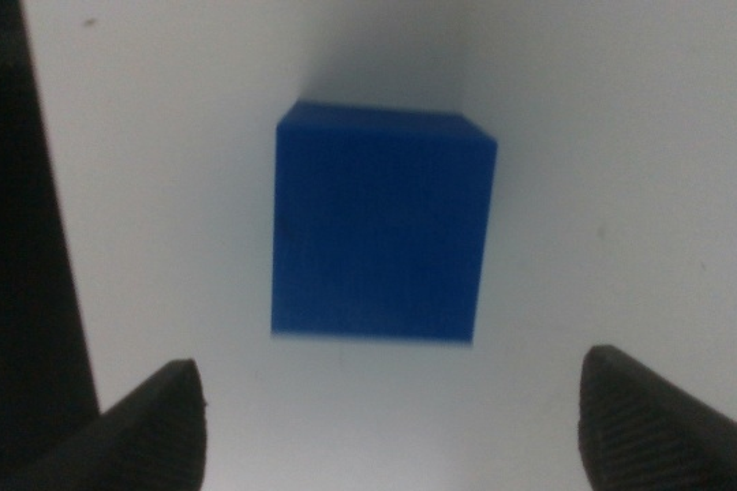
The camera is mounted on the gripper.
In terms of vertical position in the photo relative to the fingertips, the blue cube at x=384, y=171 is further up.
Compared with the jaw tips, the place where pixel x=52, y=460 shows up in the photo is lower.
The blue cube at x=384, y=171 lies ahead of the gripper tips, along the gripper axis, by 3.2 cm.
